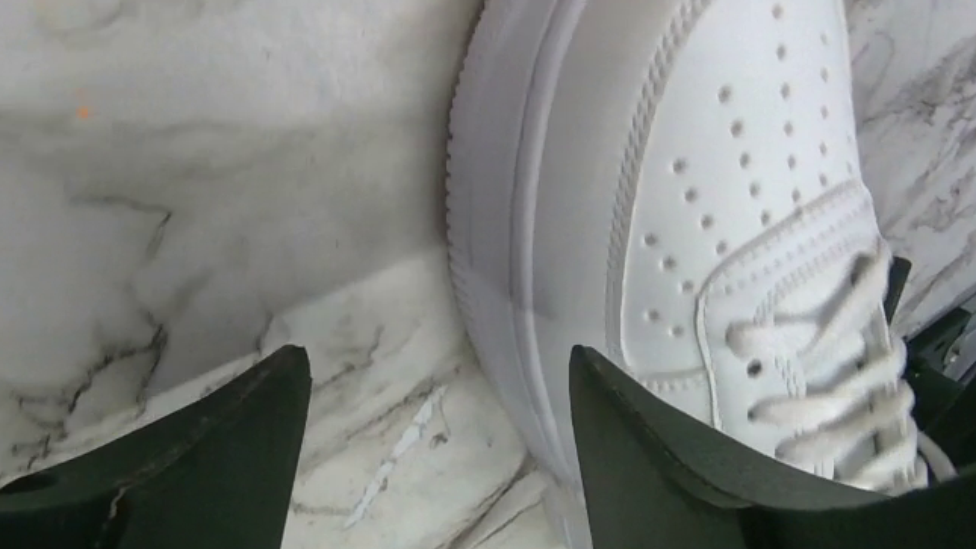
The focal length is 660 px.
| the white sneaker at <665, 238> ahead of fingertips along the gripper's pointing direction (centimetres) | 1.6 |
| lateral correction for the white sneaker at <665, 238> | right |
